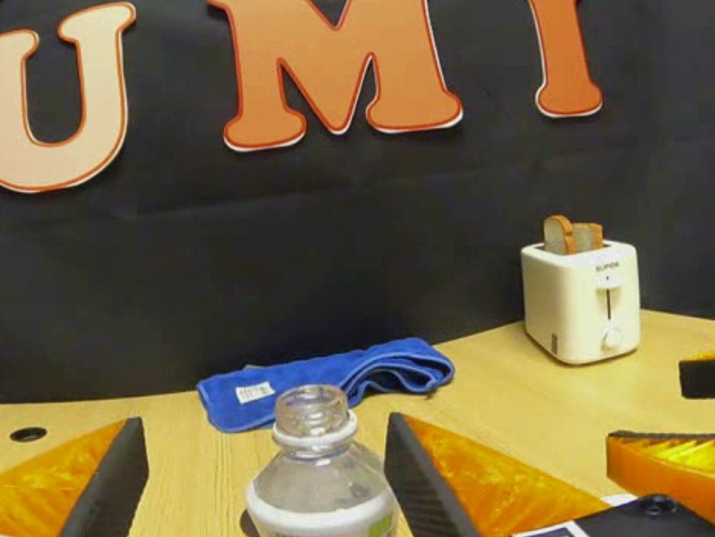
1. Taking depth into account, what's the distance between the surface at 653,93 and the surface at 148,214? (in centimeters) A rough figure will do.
88
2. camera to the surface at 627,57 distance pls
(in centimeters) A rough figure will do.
70
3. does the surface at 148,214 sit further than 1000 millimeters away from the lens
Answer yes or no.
No.
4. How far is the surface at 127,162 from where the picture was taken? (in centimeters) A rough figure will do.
57
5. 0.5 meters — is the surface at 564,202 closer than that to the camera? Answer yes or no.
No.
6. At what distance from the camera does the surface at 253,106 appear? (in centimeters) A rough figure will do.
58
